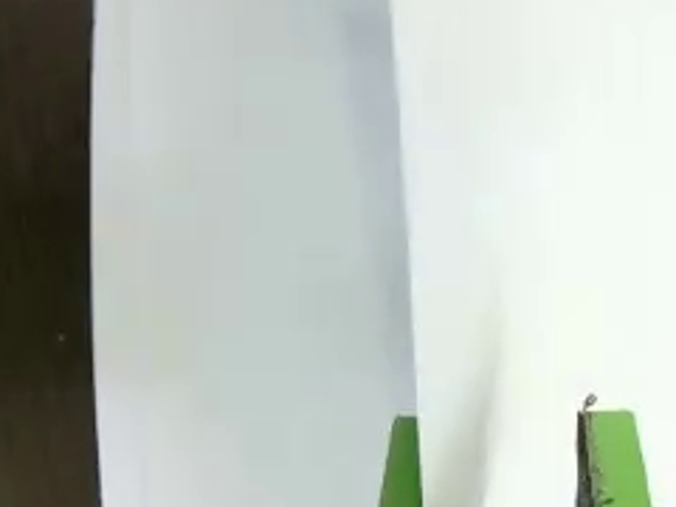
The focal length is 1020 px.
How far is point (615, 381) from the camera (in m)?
0.248
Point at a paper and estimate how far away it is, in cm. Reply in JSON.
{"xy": [252, 330], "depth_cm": 19.8}
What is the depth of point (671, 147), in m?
0.232
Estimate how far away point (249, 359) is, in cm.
20.0
